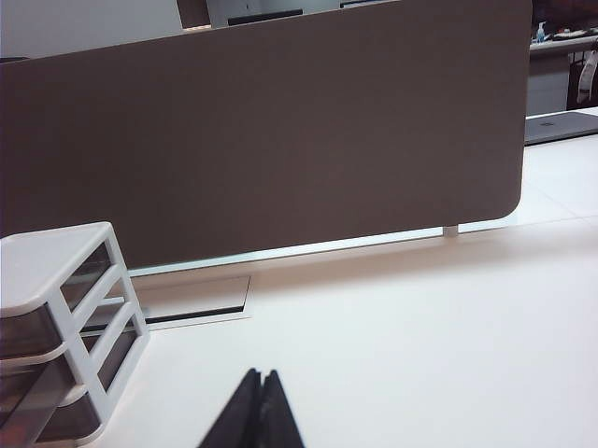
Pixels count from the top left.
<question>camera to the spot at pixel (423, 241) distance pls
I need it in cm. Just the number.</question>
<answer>67.8</answer>
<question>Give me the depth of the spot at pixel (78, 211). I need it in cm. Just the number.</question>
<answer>62.0</answer>
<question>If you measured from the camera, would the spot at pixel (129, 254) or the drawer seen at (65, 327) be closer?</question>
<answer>drawer seen at (65, 327)</answer>
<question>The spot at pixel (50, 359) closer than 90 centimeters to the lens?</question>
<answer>Yes.</answer>
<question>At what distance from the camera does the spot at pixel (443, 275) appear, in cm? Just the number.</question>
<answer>57.9</answer>
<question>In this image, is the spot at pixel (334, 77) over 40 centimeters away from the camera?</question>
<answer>Yes.</answer>
